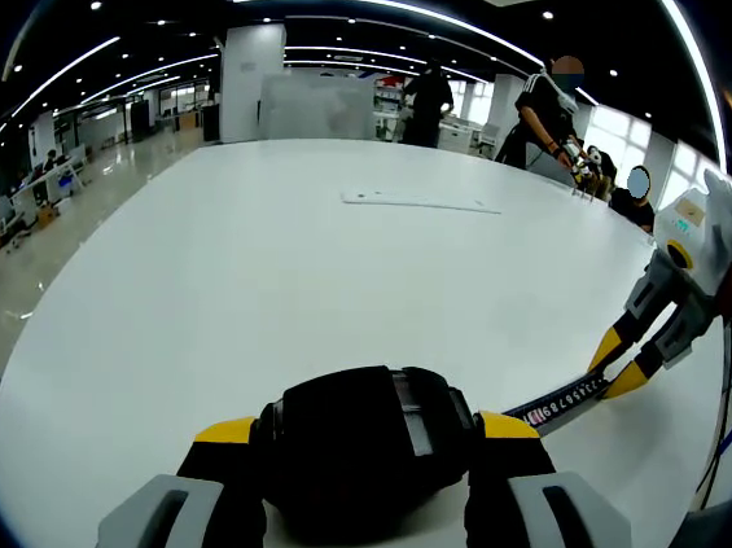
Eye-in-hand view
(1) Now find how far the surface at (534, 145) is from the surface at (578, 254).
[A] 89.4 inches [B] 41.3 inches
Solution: [B] 41.3 inches
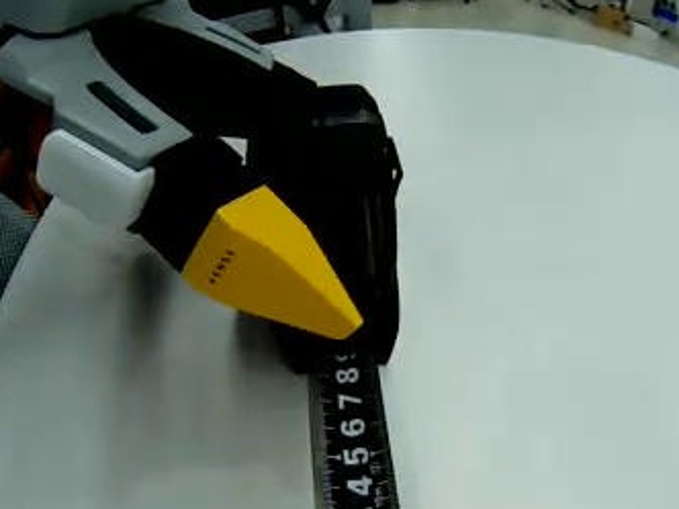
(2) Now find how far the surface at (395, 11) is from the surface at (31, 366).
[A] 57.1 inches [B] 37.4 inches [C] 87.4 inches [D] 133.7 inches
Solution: [D] 133.7 inches
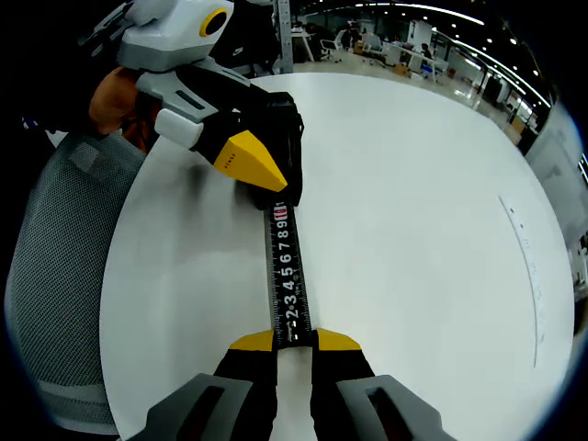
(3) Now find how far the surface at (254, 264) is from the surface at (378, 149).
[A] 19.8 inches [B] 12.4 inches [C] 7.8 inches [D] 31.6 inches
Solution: [C] 7.8 inches
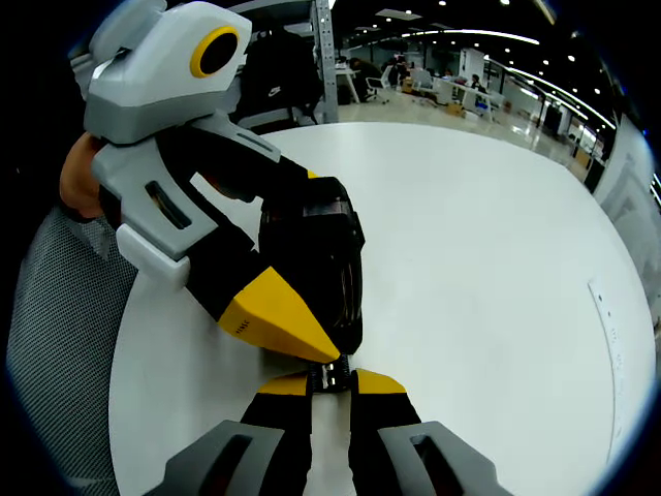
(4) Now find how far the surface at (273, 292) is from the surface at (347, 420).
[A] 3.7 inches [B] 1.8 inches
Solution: [A] 3.7 inches
